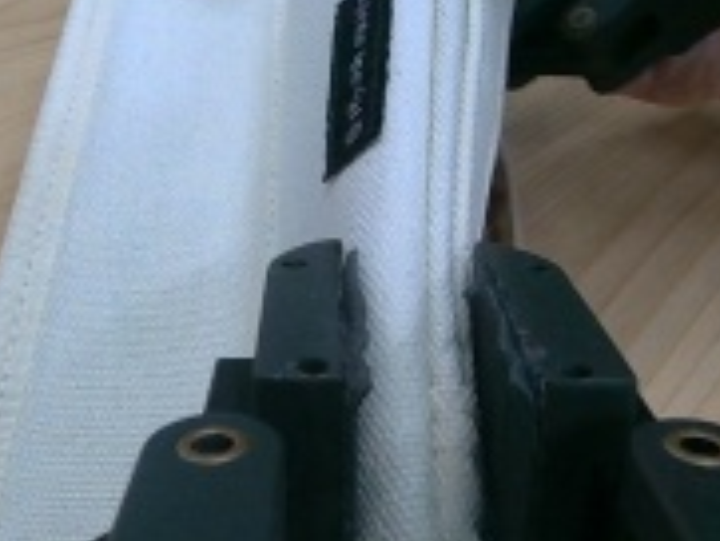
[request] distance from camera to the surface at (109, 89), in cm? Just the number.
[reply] 21.5
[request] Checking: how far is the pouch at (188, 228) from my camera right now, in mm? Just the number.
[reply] 195
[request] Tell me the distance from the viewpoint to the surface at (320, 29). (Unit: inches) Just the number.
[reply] 7.8
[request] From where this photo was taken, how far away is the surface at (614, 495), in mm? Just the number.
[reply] 85
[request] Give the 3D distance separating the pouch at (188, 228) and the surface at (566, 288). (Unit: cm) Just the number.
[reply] 11.2
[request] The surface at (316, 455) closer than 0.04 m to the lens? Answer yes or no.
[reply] No
